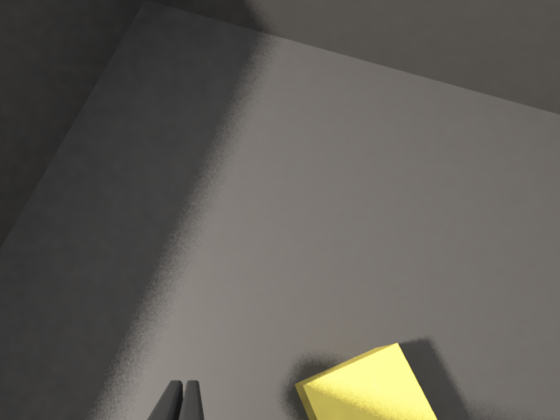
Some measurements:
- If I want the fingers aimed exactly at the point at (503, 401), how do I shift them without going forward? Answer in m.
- Right 0.082 m / down 0.023 m
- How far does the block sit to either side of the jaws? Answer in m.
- Right 0.040 m
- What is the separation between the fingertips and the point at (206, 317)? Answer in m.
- About 0.039 m
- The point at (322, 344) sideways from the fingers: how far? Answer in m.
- Right 0.034 m
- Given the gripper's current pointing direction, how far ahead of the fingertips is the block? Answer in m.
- About 0.012 m
